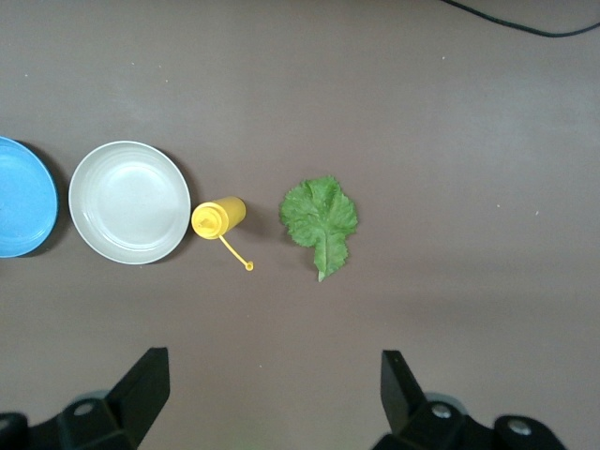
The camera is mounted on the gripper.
<question>Less than 40 centimeters from the camera: is that where the spot at pixel x=120, y=64 is? True or false?</question>
<answer>false</answer>
<question>Less than 100 centimeters from the camera: is that where the lettuce leaf at x=320, y=220 is? True or false?</question>
<answer>true</answer>
<question>Less than 40 centimeters from the camera: is that where the spot at pixel x=119, y=317 is? True or false?</question>
<answer>false</answer>
<question>Less than 40 centimeters from the camera: is that where the spot at pixel x=73, y=351 is? True or false?</question>
<answer>false</answer>
<question>Less than 30 centimeters from the camera: is that where the spot at pixel x=102, y=22 is? True or false?</question>
<answer>false</answer>
<question>Less than 40 centimeters from the camera: is that where the spot at pixel x=262, y=373 is? True or false?</question>
<answer>false</answer>
